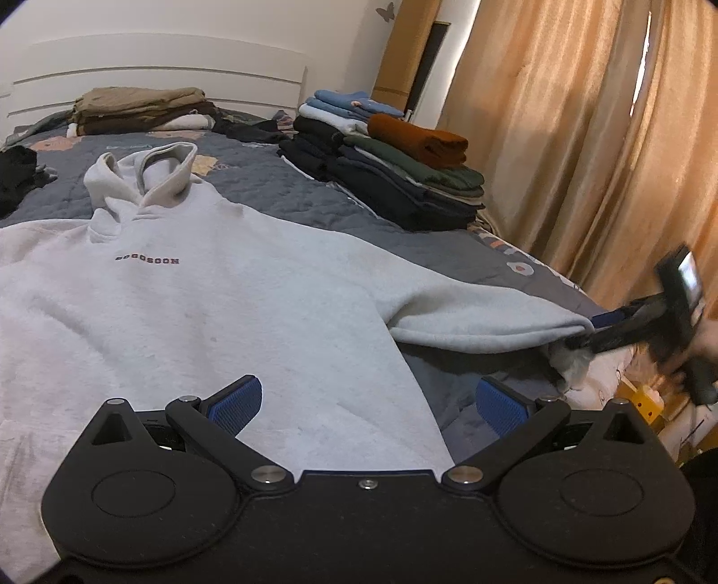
Out of the pale grey fleece hooded sweatshirt seen at [202, 306] and the tan curtains seen at [584, 135], which is closer in?
A) the tan curtains
B) the pale grey fleece hooded sweatshirt

B)

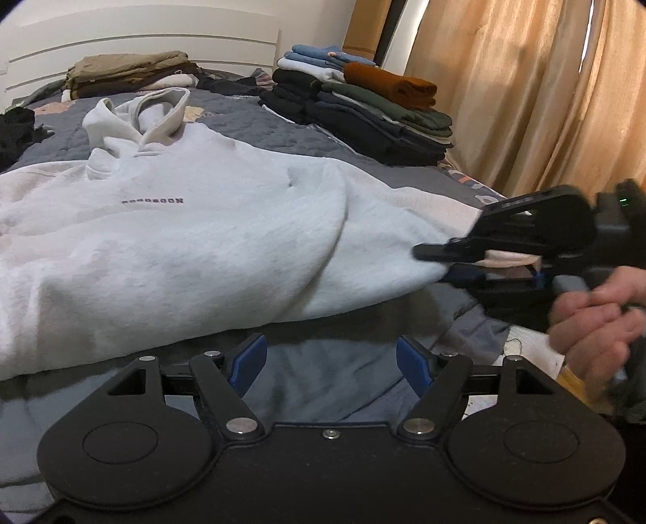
Out of the curtains seen at [525, 93] and the rust-orange sweater seen at [390, 83], which is closer in?
A) the rust-orange sweater
B) the curtains

A)

